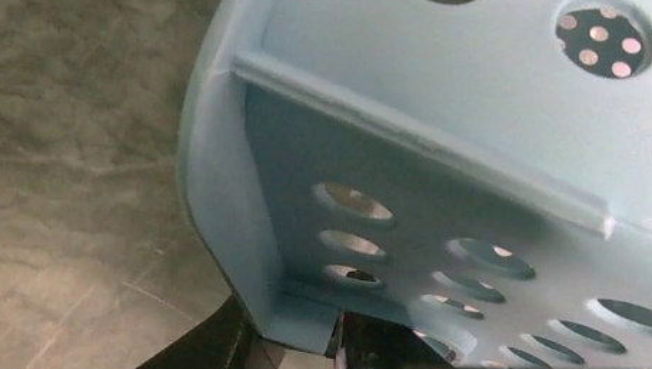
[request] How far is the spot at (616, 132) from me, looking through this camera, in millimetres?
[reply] About 68 millimetres.
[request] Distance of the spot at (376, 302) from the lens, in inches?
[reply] The depth is 4.6 inches.
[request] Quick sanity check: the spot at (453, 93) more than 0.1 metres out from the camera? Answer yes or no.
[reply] no
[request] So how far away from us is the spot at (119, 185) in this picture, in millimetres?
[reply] The depth is 178 millimetres.
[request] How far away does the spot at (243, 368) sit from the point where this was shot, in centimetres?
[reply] About 8.4 centimetres.
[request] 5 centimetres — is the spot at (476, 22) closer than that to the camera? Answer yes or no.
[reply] no
